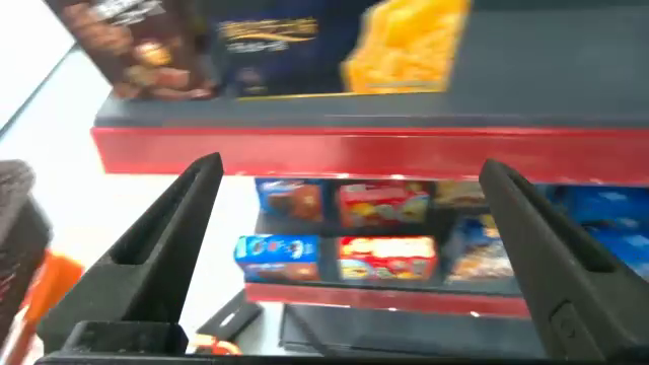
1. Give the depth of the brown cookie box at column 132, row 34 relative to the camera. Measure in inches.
roughly 8.0 inches
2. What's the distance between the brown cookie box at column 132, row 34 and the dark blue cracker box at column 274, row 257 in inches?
roughly 14.2 inches
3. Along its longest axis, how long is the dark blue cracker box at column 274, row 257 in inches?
roughly 5.0 inches
